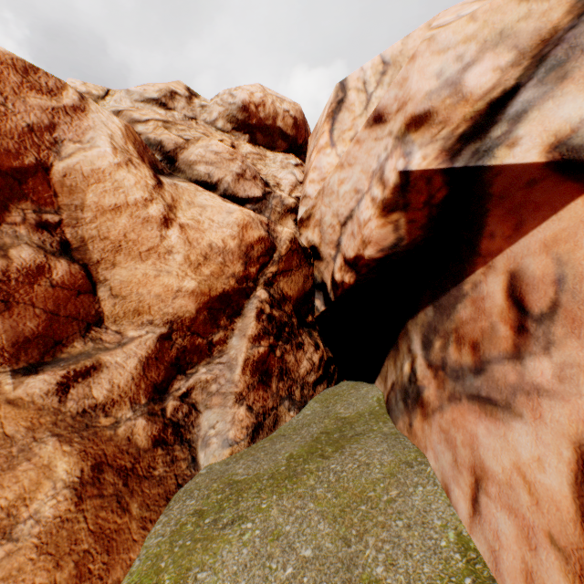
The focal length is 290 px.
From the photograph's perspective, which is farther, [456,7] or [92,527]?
[456,7]

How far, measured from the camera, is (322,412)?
25.7ft

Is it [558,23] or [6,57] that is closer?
[558,23]

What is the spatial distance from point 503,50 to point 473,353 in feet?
11.9

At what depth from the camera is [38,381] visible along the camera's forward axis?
4.74 meters

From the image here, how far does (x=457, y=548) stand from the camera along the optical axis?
3.43 metres

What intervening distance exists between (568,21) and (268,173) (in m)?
7.14

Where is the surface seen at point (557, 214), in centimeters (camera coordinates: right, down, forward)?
(257, -75, 283)

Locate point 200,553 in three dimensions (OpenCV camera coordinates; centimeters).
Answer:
(-126, 360, 402)

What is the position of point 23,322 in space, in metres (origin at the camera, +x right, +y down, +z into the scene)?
(-4.35, 0.50, 4.73)

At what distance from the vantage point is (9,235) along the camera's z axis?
4734 mm

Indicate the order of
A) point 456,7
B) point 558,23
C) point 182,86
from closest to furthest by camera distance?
point 558,23, point 456,7, point 182,86

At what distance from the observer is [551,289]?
279 centimetres

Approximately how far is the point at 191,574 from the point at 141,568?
0.93m

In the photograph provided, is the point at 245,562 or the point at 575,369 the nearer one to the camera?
the point at 575,369

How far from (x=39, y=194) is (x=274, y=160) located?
6578 mm

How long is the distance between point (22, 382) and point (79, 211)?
9.78ft

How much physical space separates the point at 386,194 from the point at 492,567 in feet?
15.8

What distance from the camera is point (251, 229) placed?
648cm

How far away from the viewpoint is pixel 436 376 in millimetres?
4828

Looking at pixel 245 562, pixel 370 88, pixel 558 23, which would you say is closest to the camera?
pixel 558 23

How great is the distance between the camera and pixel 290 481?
196 inches

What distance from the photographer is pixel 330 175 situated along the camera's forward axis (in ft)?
21.7
